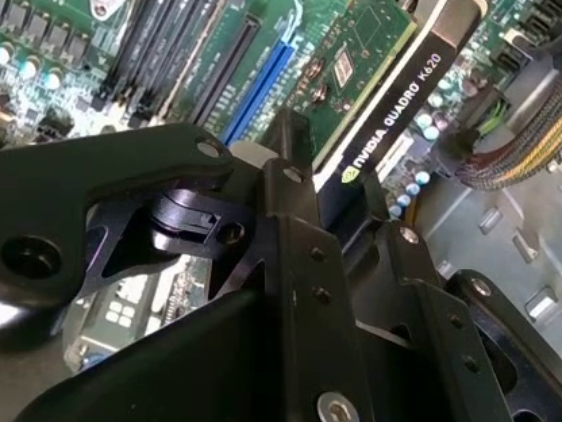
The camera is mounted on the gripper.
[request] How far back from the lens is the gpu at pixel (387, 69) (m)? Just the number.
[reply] 0.120
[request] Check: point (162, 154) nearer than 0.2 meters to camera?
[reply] yes
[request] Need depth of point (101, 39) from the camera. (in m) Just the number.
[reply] 0.270
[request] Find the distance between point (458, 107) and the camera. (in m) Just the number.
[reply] 0.289
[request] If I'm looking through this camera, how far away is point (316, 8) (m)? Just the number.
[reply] 0.263
